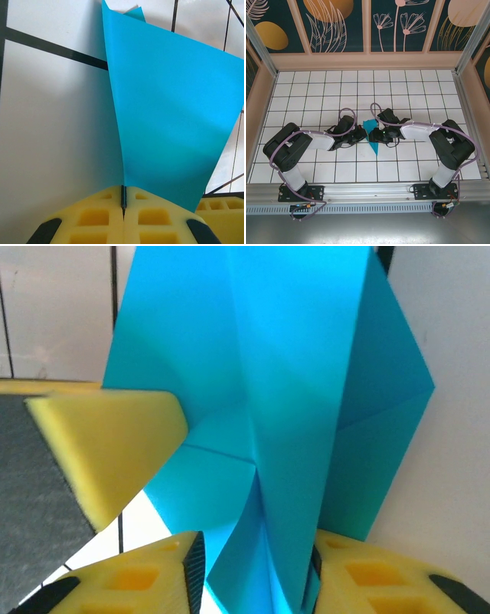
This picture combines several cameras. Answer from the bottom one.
How far are point [16, 587] and point [399, 398] from each other (centimetres)? Return JSON. -> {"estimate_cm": 10.2}
Work out how far point [56, 403] is from the camera's viewpoint. Measure in centimetres. Return JSON. -> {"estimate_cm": 6.6}
Of point [399, 398] and point [53, 336], which sits deeper in the scene? Return JSON. -> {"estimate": "point [53, 336]"}
camera distance: point [447, 332] less than point [146, 332]? Return JSON. -> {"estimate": true}
